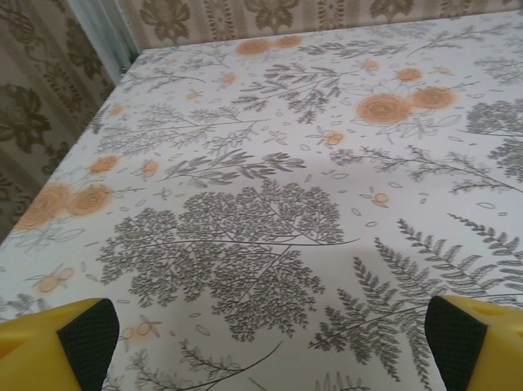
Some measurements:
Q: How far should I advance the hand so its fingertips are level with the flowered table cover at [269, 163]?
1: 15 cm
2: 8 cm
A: 1
